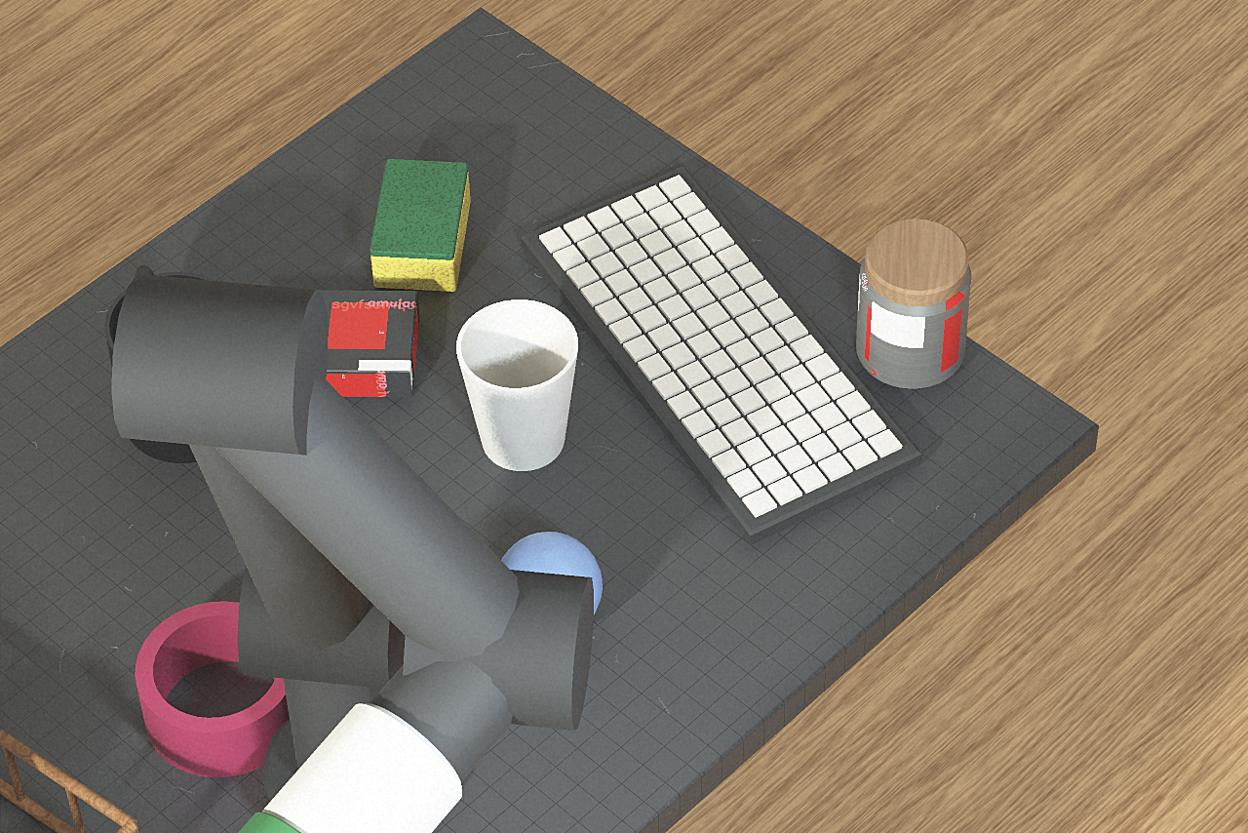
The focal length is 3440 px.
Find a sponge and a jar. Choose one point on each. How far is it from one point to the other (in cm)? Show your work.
Sponge: at (420, 225), depth: about 232.0 cm
Jar: at (914, 303), depth: about 220.3 cm
Offset in the image plane: about 32.8 cm
Depth offset = 232.0 - 220.3 = 11.7 cm
Straight-line distance = sqrt(offset in the image plane^2 + depth offset^2) = sqrt(32.8^2 + 11.7^2) = 34.8 cm
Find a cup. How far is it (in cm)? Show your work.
Pixel: (519, 380)
Opposite edges: (505, 301), (549, 462)
Apparent span = sqrt((549 - 505)^2 + (462 - 301)^2) = 167 px
Real span: about 10.9 cm
Distance from the camera = focal length * real span / apparent span = 3440 * 10.9 / 167 = 224.5 cm
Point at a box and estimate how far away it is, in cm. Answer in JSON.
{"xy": [371, 341], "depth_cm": 227.0}
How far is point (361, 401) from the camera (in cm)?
227.2
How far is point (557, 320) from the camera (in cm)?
219.6
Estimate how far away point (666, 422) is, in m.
2.238
